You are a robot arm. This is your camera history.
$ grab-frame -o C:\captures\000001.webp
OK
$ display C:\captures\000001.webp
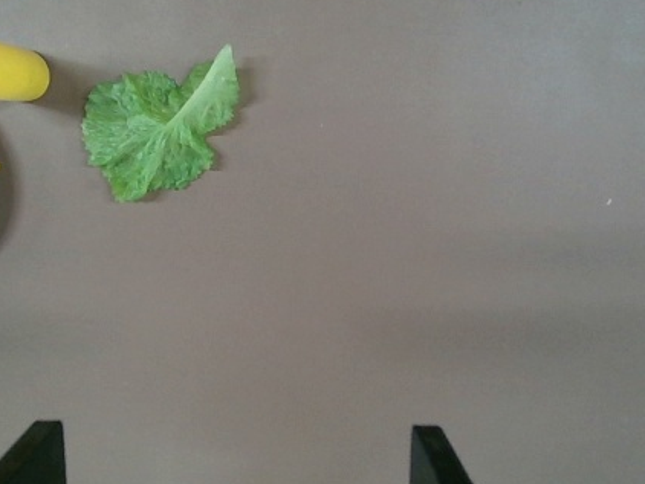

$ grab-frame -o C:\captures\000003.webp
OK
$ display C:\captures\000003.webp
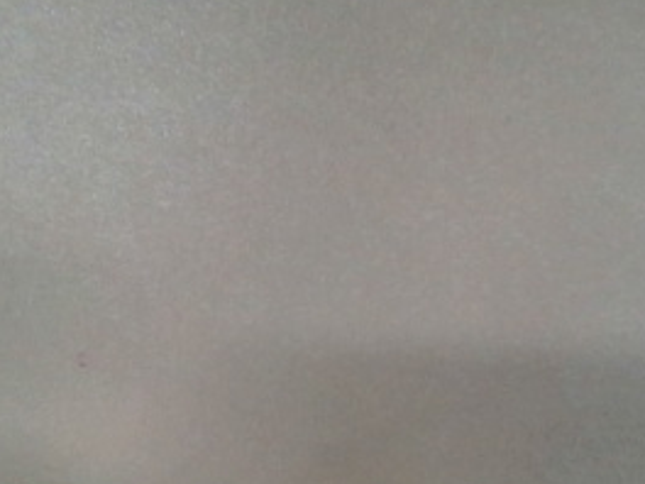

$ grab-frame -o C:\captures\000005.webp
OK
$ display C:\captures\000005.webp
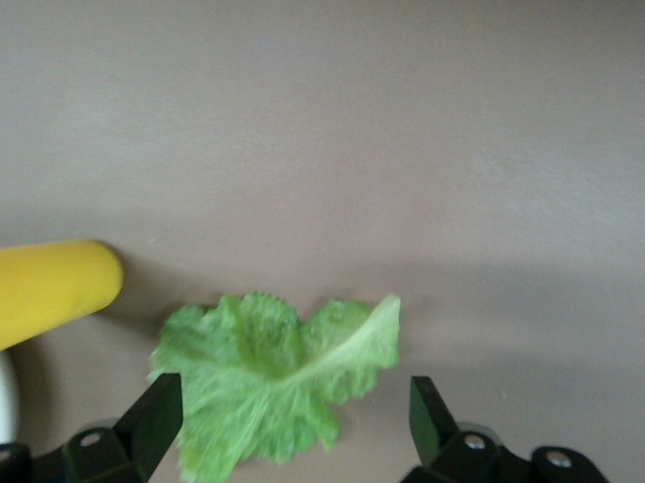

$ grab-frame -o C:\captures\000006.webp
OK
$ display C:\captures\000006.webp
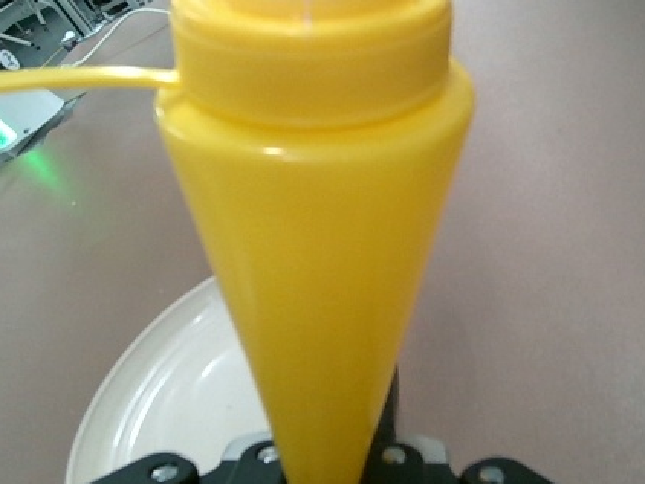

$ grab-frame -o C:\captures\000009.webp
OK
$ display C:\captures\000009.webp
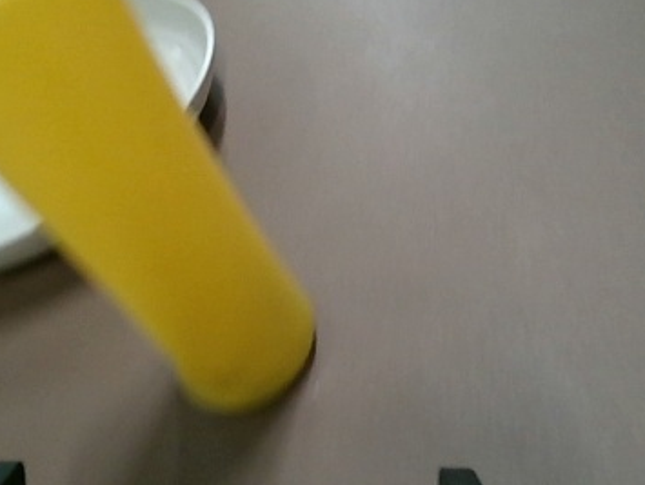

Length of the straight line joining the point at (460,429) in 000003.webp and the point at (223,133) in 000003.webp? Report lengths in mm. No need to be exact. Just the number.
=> 72
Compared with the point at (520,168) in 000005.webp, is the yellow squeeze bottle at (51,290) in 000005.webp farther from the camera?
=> no
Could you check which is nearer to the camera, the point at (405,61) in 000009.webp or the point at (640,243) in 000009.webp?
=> point at (640,243) in 000009.webp
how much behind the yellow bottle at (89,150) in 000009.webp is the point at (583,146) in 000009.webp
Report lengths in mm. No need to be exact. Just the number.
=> 105
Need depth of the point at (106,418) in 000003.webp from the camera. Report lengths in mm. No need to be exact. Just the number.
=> 180
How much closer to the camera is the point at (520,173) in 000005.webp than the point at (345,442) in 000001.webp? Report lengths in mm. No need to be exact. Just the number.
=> 389
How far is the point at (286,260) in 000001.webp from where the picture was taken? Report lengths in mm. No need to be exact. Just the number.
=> 578
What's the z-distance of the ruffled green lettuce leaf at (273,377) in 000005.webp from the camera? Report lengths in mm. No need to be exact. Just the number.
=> 232
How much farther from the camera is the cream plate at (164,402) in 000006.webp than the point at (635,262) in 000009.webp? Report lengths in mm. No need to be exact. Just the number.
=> 179
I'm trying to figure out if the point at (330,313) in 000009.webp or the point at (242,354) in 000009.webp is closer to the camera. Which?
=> point at (242,354) in 000009.webp
